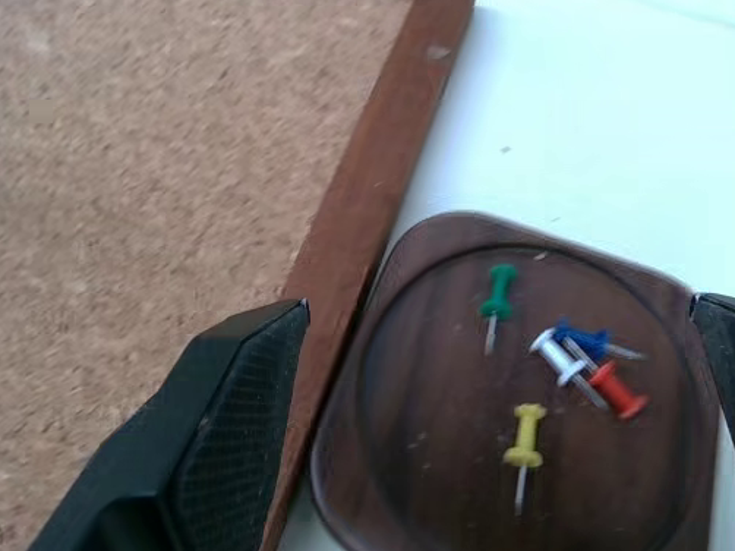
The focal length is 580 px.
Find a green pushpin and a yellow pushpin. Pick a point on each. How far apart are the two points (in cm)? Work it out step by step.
Green pushpin: pixel (495, 308), depth ≈ 14.4 cm
Yellow pushpin: pixel (520, 455), depth ≈ 12.7 cm
Offset in the image plane ≈ 3.1 cm
Depth offset = 14.4 - 12.7 = 1.7 cm
Total distance = √(offset in the image plane² + depth offset²) = √(3.1² + 1.7²) = 3.5 cm
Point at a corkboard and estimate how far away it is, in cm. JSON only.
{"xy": [179, 81], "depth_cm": 16.4}
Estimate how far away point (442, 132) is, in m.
0.177
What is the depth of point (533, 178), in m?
0.173
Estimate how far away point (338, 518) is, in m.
0.116
